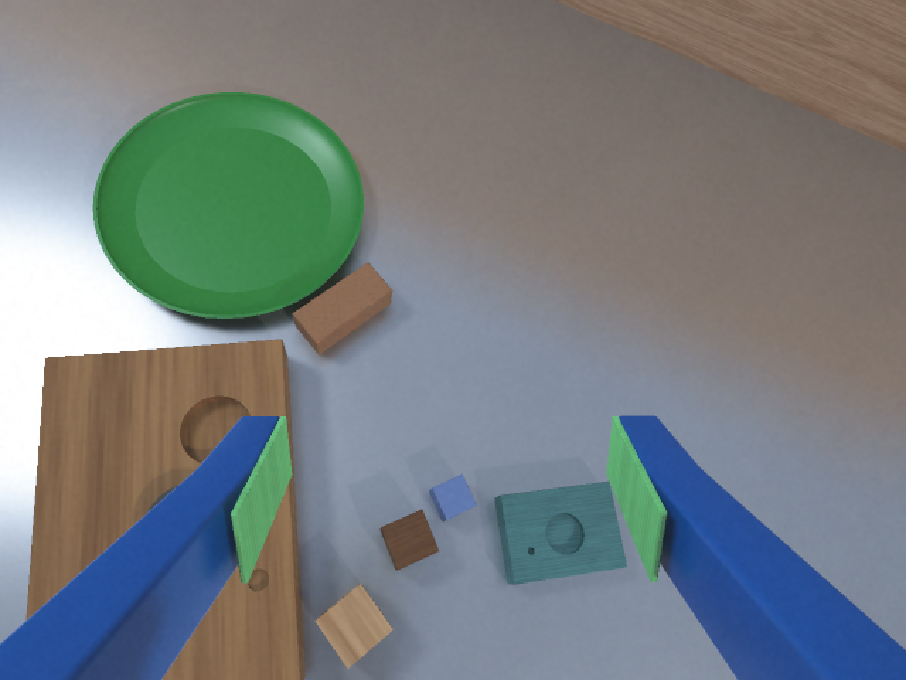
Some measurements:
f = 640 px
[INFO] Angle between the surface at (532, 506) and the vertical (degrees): 90
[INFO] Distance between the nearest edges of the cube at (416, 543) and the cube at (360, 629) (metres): 0.021
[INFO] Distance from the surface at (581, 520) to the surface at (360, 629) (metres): 0.146
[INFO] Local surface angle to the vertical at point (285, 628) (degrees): 90
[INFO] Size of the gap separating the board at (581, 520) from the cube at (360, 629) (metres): 0.075
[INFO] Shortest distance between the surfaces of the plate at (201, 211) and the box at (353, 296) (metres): 0.008
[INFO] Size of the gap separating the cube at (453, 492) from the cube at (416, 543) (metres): 0.011
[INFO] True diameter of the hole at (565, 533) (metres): 0.025
